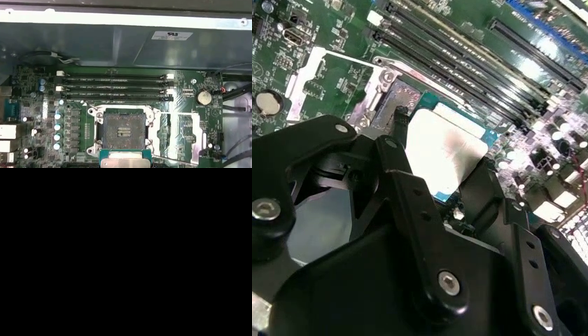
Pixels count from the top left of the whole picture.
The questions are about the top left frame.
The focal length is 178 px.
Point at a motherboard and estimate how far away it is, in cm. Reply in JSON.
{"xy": [186, 109], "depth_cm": 25.4}
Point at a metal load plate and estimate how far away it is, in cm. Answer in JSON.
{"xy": [182, 133], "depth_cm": 25.3}
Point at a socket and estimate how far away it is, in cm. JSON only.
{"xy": [122, 129], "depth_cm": 24.8}
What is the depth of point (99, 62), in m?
0.234
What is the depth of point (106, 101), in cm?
25.0
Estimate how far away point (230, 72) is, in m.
0.269
